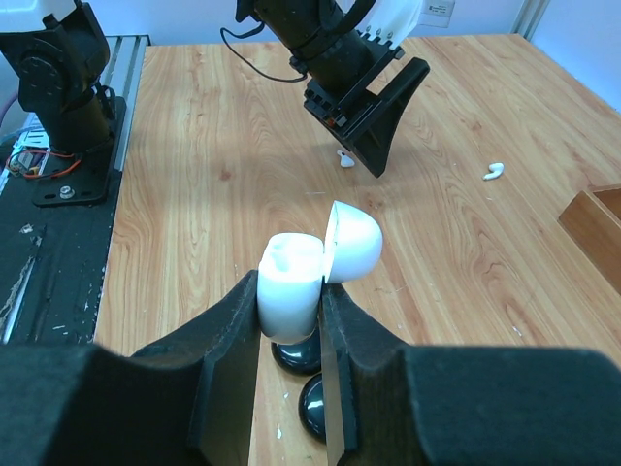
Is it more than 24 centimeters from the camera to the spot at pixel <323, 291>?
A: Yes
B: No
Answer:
B
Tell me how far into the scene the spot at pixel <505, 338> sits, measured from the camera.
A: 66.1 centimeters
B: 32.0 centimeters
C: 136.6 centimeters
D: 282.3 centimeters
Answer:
B
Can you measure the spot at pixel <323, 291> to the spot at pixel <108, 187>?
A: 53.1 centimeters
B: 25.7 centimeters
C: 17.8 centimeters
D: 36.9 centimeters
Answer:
D
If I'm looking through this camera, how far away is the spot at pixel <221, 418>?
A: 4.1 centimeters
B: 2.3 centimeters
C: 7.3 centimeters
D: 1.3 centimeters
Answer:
C
